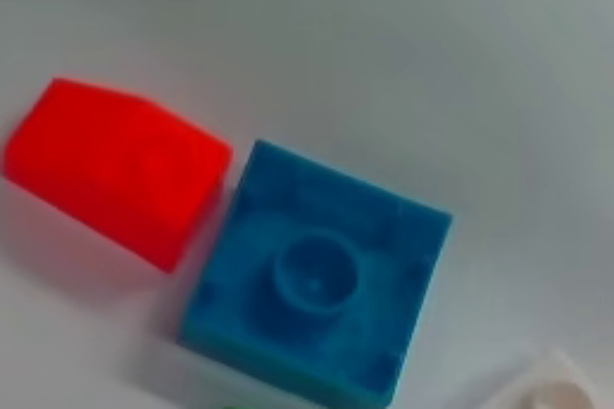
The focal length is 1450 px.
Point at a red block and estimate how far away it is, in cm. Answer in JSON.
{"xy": [103, 153], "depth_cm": 21.5}
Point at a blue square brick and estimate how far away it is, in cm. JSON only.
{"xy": [320, 269], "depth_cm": 21.6}
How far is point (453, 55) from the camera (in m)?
0.244
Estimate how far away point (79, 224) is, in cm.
22.6
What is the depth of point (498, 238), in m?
0.229
